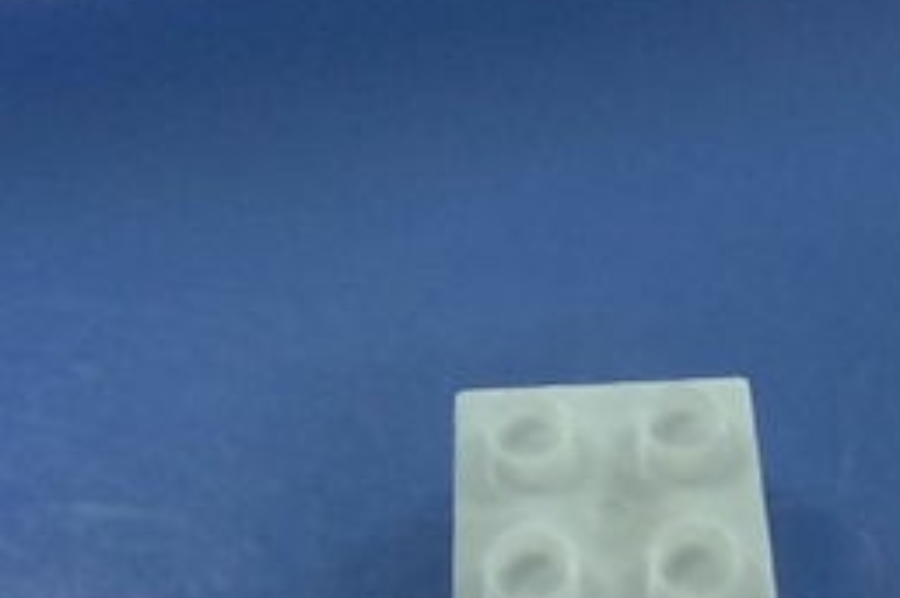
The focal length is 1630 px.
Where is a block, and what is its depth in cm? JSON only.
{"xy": [607, 498], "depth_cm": 17.1}
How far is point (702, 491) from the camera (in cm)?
17.1
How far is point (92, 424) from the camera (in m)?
0.205
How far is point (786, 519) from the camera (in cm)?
19.0
